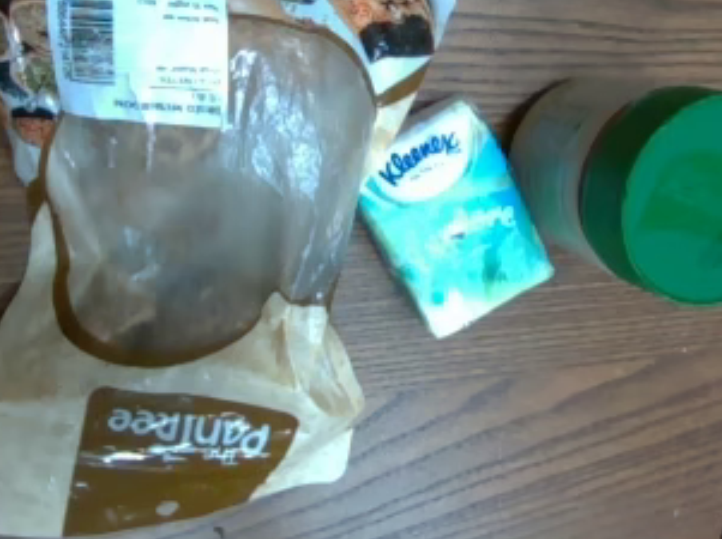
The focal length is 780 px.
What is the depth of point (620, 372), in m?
0.342
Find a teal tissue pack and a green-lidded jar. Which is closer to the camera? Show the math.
Teal tissue pack: at (440, 202), depth ≈ 27.4 cm
Green-lidded jar: at (665, 173), depth ≈ 22.9 cm
Compare the depths: 22.9 < 27.4
Closer: green-lidded jar
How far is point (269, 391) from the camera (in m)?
0.253
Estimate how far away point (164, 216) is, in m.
0.251
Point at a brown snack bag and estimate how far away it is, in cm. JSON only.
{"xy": [200, 63], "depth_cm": 22.0}
